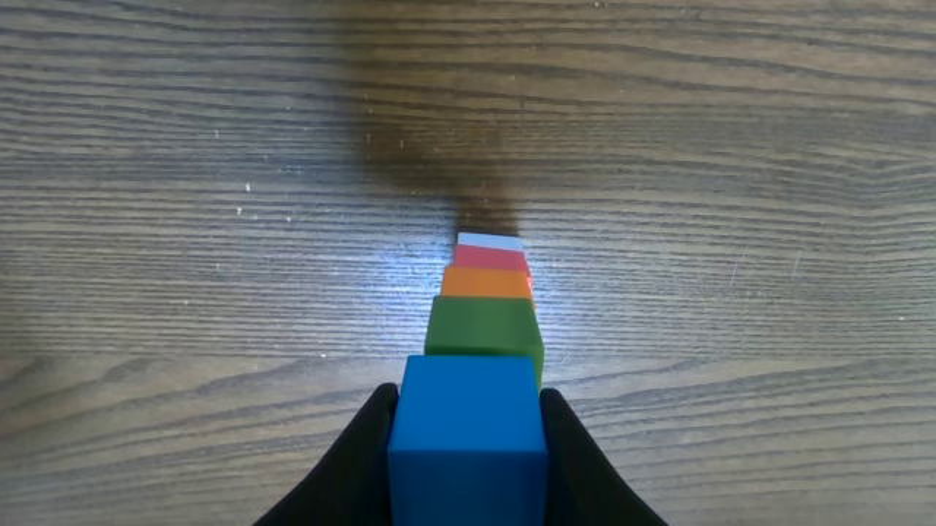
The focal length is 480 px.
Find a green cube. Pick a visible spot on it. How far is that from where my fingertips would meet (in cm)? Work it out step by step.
Where the fingertips would meet: at (467, 414), depth ≈ 9.9 cm
Green cube: at (478, 326), depth ≈ 11.1 cm
Forward = object depth − fingertip depth = 11.1 − 9.9 = 1.2 cm
Right of the fingertips ≈ 0.3 cm
Down from the fingertips ≈ -1.7 cm
Total distance = √(forward² + right² + down²) = √(1.2² + 0.3² + (-1.7)²) = 2.1 cm
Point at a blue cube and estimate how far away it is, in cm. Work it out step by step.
Pixel: (465, 452)
Edges: (391, 440), (544, 440)
Size in pixels = 544 − 391 = 153 px
Actual size ≈ 2.4 cm
Depth = focal length × actual size ÷ size in pixels = 480 × 2.4 ÷ 153 = 7.5 cm
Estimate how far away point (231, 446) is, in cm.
23.8
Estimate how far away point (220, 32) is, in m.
0.18
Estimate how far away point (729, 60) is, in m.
0.18
